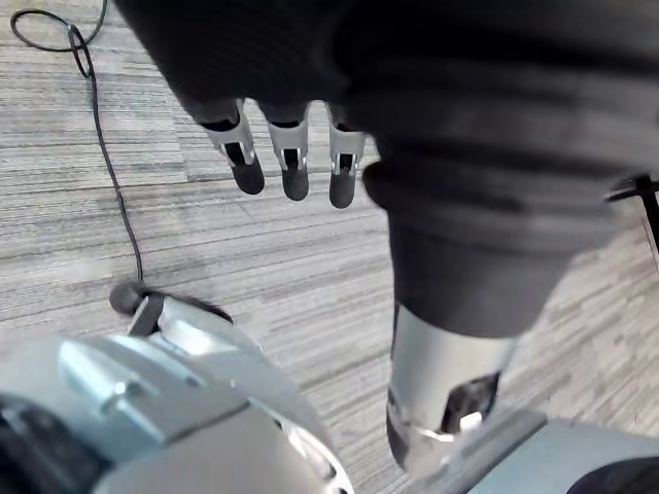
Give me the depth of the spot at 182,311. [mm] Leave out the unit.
269

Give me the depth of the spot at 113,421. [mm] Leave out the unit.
95

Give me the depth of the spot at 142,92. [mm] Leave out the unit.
534

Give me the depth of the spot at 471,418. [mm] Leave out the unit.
87

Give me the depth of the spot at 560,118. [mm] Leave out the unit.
43

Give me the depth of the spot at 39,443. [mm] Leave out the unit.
85

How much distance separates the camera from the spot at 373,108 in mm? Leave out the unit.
53

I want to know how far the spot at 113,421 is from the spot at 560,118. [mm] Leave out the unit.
131

